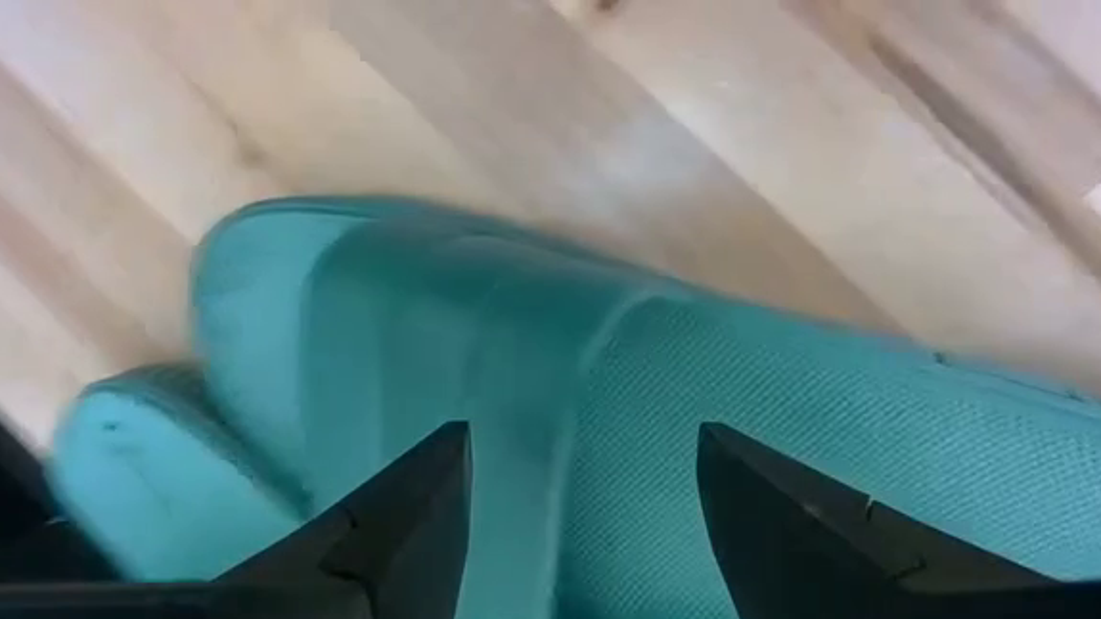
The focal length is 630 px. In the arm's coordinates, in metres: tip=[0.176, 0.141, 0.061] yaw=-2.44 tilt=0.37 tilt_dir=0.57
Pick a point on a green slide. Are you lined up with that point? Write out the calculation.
Green slide: pixel (397, 315)
Where the gripper would land: (644, 377)
Gap right in the image ≈ -0.057 m
Gap up in the image ≈ 0.012 m
Image right, in the arm's axes = (cos(yaw), sin(yaw)) = (cos(-2.44), sin(-2.44)) = (-0.764, -0.645)
Image up, in the arm's axes = (-sin(yaw), cos(yaw)) = (0.645, -0.764)
Move = gap right × image right + gap up × image up = -0.057 × (-0.764, -0.645) + 0.012 × (0.645, -0.764) = (0.051, 0.028) m
Goal = tip + move = (0.176, 0.141) + (0.051, 0.028) = (0.227, 0.169) m
Distance to move = √(0.051² + 0.028²) = 0.058 m
Lined up (within 0.02 m)? 0.058 ≥ 0.02, so no
